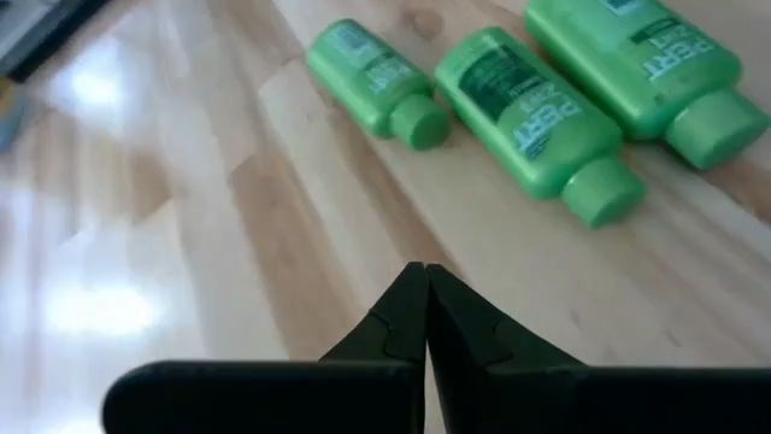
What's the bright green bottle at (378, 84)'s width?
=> 37 mm
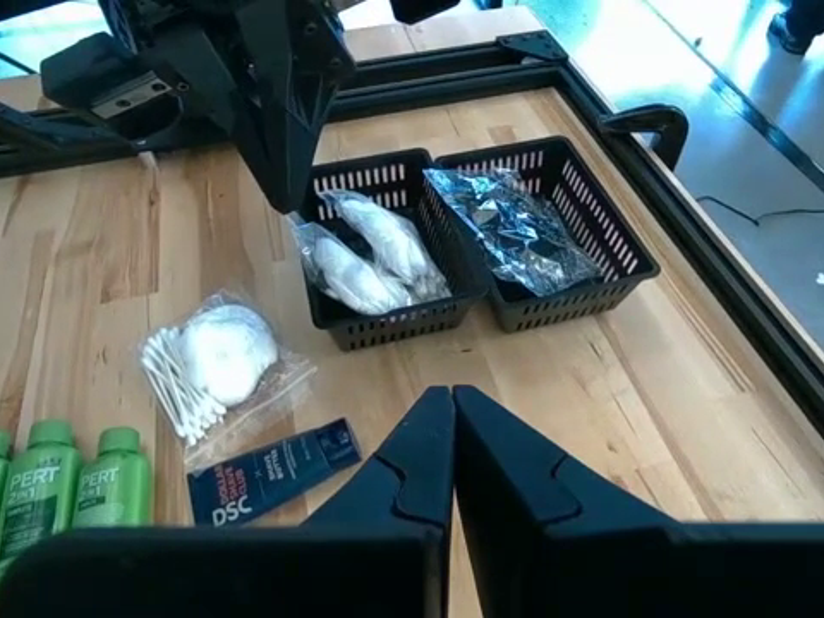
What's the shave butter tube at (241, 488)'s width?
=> 35 mm
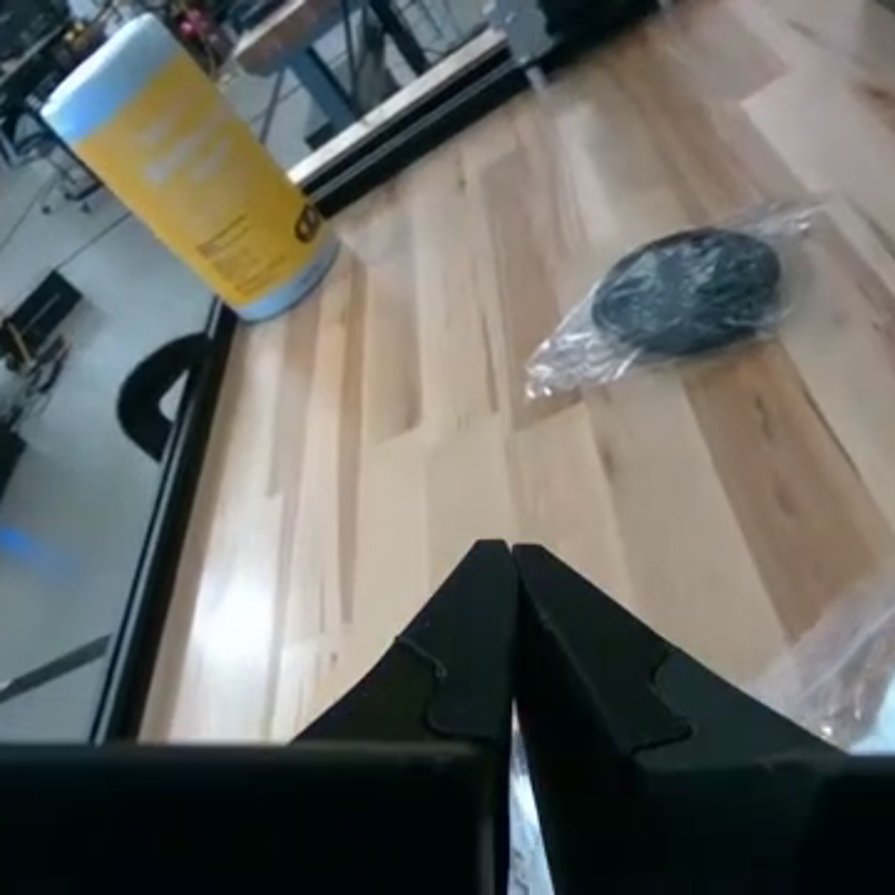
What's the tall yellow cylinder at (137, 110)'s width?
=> 103 mm
